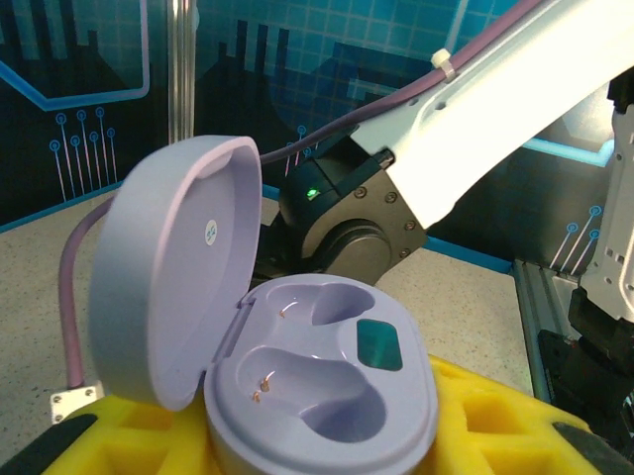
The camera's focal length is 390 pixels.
<question>Given 300 mm, is the point at x=106, y=39 nearer the camera than that? True or false?</question>
<answer>False.</answer>
<question>How far apart, point to point, are the open charging case at x=327, y=396 and the point at x=367, y=93? I need it in millimetres. A rough figure will do.</question>
<answer>694</answer>
<question>Next, the distance between the point at x=250, y=149 and the point at x=196, y=311. I need it in millimetres. A rough figure will do.</question>
<answer>35</answer>
<question>Depth reading at the open charging case at x=327, y=396? I need it in millimetres. A rough figure will do.</question>
<answer>66</answer>
<question>Based on this photo, what's the distance between the point at x=551, y=99 and the point at x=373, y=333? I need it in millimetres. A rough figure will do.</question>
<answer>188</answer>
<question>How far into the scene is the point at x=373, y=333, counting from the camera? I need it in millimetres. A rough figure will do.</question>
<answer>76</answer>
